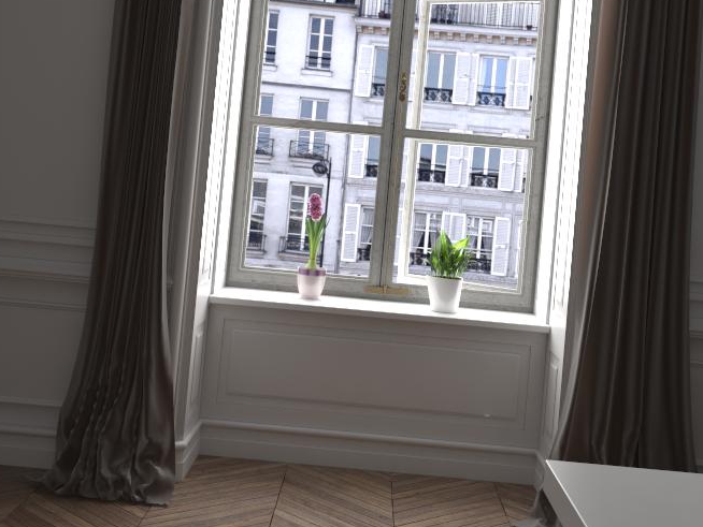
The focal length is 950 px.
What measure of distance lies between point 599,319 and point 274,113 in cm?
409

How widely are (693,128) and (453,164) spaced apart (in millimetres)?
3652

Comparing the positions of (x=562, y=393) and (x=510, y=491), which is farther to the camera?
(x=510, y=491)

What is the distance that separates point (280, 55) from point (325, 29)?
404 millimetres

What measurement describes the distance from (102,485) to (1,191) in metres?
1.22

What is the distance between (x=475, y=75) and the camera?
7220mm

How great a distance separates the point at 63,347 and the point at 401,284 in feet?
5.02

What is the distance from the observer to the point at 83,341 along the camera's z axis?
378cm

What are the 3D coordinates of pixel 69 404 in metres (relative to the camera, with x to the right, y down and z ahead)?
(-1.09, 0.54, 3.78)

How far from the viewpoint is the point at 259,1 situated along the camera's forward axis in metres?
4.39

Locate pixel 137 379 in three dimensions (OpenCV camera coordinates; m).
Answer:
(-0.82, 0.44, 3.72)

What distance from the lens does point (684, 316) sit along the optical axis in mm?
3673

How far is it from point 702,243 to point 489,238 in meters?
3.55

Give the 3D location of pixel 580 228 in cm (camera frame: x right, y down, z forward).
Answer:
(89, -14, 370)

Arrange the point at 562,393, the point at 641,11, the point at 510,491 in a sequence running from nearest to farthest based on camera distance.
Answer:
the point at 641,11 < the point at 562,393 < the point at 510,491

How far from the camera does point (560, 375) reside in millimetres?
3872

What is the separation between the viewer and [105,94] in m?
3.79

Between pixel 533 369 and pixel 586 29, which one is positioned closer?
pixel 586 29

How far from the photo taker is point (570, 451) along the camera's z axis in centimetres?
374

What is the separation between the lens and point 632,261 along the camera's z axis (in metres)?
3.69

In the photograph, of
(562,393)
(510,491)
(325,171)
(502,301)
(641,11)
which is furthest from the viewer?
(325,171)

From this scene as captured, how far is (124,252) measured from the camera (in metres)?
3.75
